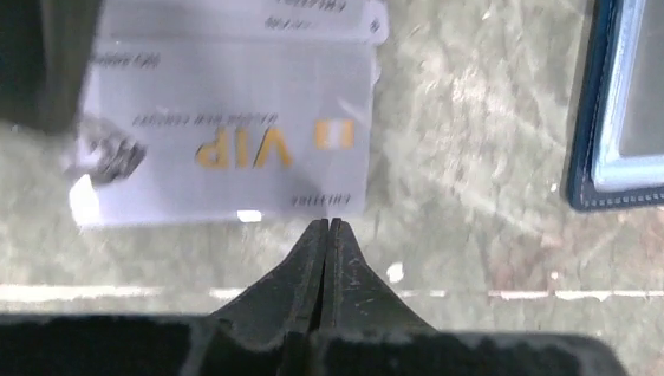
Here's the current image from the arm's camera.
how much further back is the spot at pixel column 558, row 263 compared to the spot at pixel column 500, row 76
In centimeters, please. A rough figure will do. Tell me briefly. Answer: by 3 centimeters
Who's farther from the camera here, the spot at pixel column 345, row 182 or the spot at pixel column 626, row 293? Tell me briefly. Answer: The spot at pixel column 626, row 293.
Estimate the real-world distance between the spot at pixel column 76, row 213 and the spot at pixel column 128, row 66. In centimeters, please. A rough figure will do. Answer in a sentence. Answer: My estimate is 5 centimeters.
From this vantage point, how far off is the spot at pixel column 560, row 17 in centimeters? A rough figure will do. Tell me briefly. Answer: Close to 15 centimeters.
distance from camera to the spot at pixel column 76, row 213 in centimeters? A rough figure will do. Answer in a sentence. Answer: It's about 15 centimeters away.
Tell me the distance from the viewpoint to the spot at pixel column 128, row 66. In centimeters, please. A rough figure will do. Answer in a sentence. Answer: The spot at pixel column 128, row 66 sits about 13 centimeters away.
